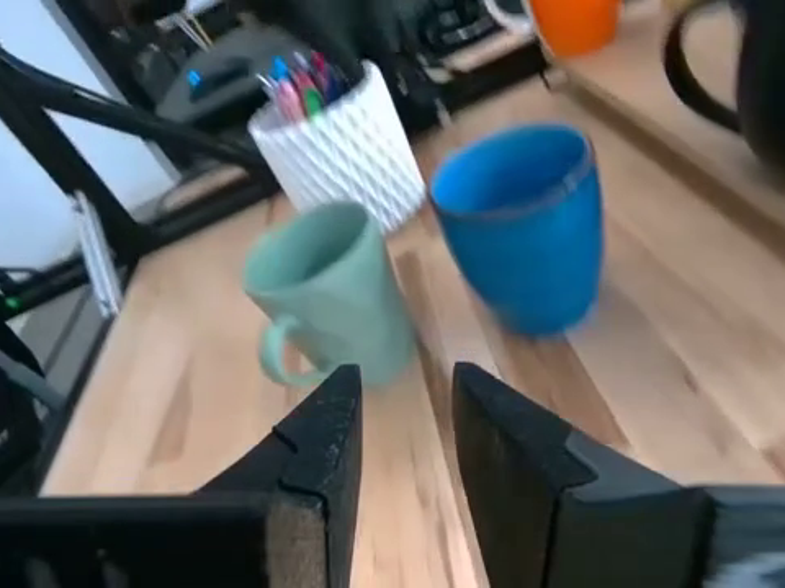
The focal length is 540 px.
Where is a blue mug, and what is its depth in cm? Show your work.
Pixel: (493, 195)
Edge pixels: (499, 134), (563, 328)
Apparent size = sqrt((563 - 499)^2 + (328 - 134)^2) = 204 px
Physical size: about 11.7 cm
Distance = focal length * physical size / apparent size = 540 * 11.7 / 204 = 31.0 cm
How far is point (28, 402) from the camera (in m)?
1.076
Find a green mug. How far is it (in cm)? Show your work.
Pixel: (367, 325)
Edge pixels: (266, 313), (396, 285)
Apparent size = sqrt((396 - 266)^2 + (313 - 285)^2) = 133 px
Physical size: about 8.0 cm
Distance = focal length * physical size / apparent size = 540 * 8.0 / 133 = 32.5 cm
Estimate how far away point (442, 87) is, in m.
0.625
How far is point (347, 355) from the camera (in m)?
0.323
